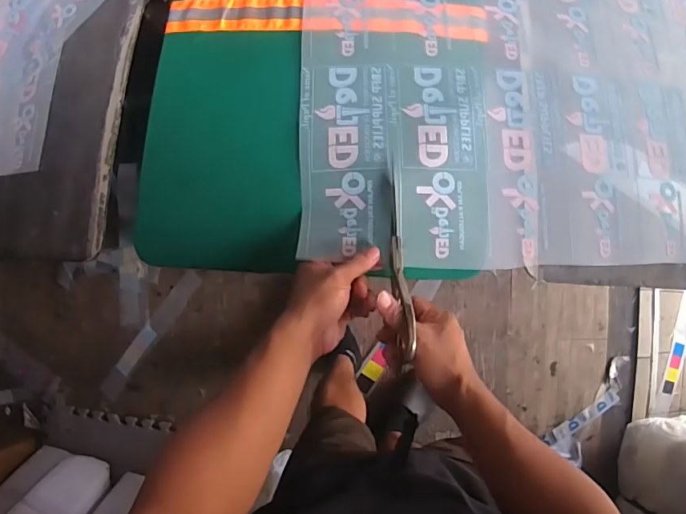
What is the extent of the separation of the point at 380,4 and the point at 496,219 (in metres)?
0.301

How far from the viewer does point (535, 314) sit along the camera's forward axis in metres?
1.306

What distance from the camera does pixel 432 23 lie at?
54.4 cm

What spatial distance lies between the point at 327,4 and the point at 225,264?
0.336 meters

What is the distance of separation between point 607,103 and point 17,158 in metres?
0.780

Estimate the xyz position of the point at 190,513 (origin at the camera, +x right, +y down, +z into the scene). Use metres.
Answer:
(-0.114, 0.186, 0.314)

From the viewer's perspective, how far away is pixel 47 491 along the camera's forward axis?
1.115m

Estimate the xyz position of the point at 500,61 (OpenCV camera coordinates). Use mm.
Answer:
(187, -238, 542)

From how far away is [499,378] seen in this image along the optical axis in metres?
1.322

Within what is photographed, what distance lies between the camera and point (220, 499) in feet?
1.094

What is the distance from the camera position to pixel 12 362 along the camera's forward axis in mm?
1378

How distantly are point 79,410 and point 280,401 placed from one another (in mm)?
1263

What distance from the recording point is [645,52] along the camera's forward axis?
1.740ft

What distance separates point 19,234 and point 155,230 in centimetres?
22.0

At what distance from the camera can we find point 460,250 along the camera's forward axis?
525 mm

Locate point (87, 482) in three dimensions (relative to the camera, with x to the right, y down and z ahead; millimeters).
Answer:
(-784, 670, 1235)

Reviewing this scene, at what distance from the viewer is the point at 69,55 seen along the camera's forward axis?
1.889ft

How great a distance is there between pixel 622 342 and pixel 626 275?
940 millimetres
